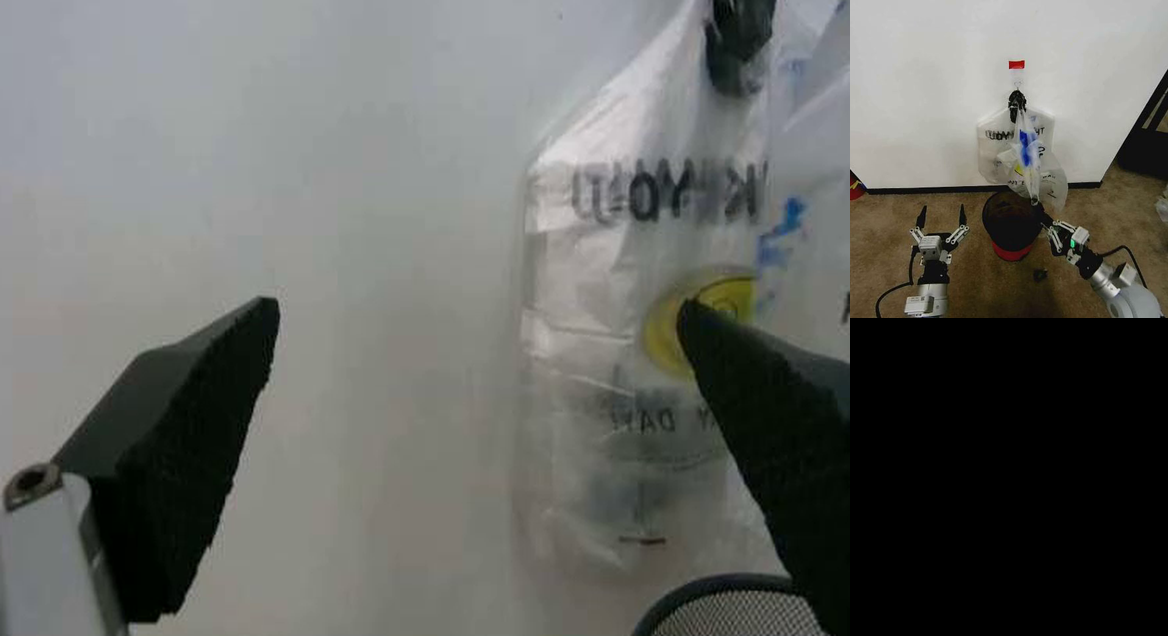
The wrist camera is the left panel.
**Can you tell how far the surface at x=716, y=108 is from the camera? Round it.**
Maybe 0.42 m.

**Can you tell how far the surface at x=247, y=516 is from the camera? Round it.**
Maybe 0.54 m.

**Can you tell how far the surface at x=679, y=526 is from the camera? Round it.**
Maybe 0.47 m.

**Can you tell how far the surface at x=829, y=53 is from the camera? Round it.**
Maybe 0.42 m.

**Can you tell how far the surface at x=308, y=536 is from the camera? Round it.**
Maybe 0.55 m.

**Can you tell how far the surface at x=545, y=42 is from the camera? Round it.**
Maybe 0.44 m.

